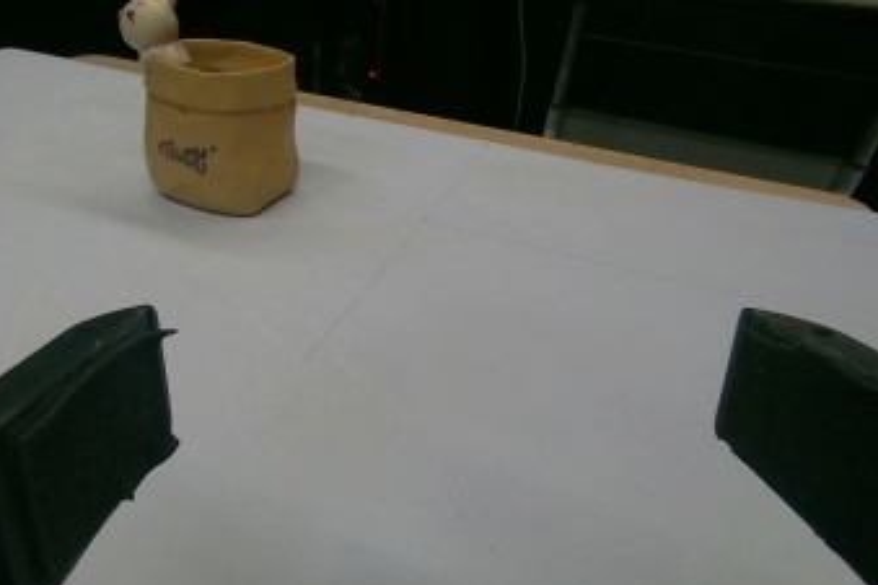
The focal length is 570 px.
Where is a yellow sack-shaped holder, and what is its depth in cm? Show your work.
Pixel: (224, 99)
Endpoints: (146, 126), (293, 126)
Size in the image = 293 - 146 = 147 px
Real size ≈ 7.7 cm
Depth = focal length · real size / size in the image = 570 · 7.7 / 147 = 29.9 cm
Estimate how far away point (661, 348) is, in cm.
23.9
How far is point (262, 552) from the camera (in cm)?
15.4
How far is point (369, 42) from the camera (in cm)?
201.3
